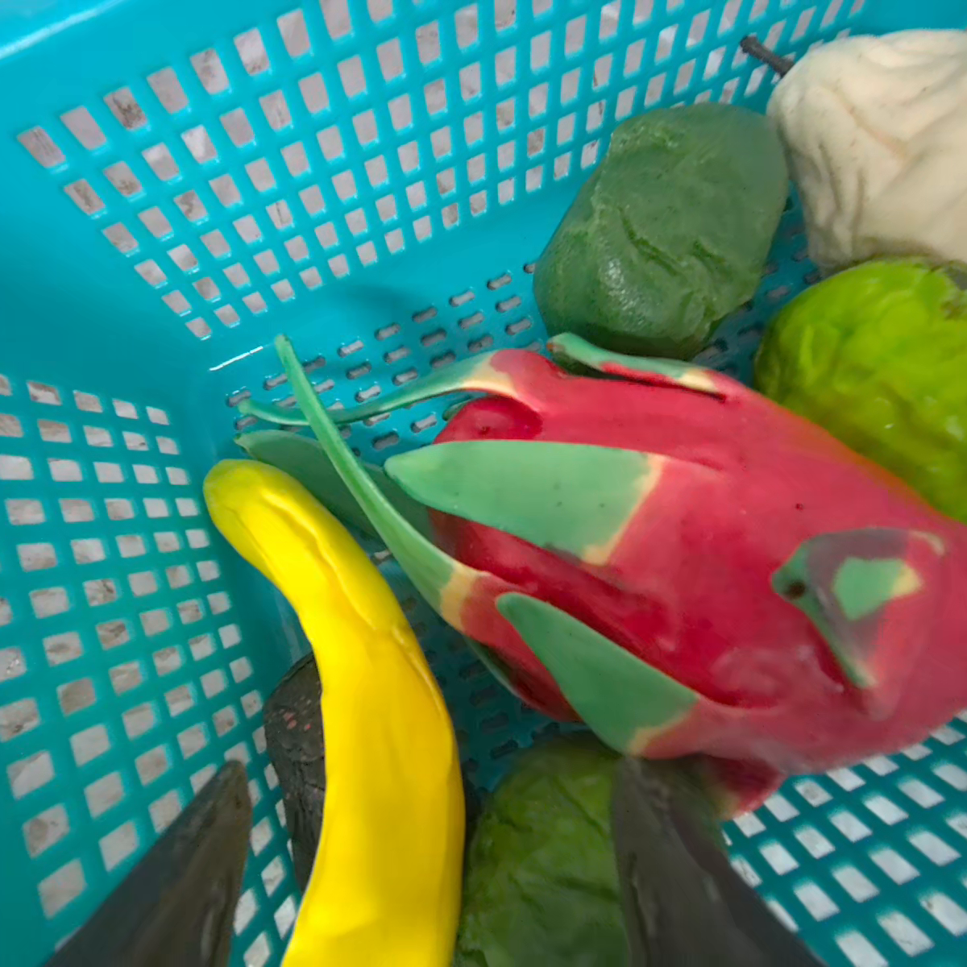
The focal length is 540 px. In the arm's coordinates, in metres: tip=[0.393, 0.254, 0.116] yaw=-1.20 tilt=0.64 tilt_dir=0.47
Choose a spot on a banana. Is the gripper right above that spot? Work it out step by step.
Banana: at (365, 711)
Going straight down, the gripper lands at: (434, 741)
Error right in the image ~ -0.016 m
Error up in the image ~ 0.005 m
Image right, in the arm's axes = (cos(yaw), sin(yaw)) = (cos(-1.20), sin(-1.20)) = (0.362, -0.932)
Image up, in the arm's axes = (-sin(yaw), cos(yaw)) = (0.932, 0.362)
Move = error right * image right + error up * image up = -0.016 * (0.362, -0.932) + 0.005 * (0.932, 0.362) = (-0.001, 0.017) m
Target = tip + move = (0.393, 0.254) + (-0.001, 0.017) = (0.392, 0.271) m
Distance to move = sqrt((-0.001)**2 + 0.017**2) = 0.017 m
Lined up (within 0.02 m)? 0.017 < 0.02, so yes
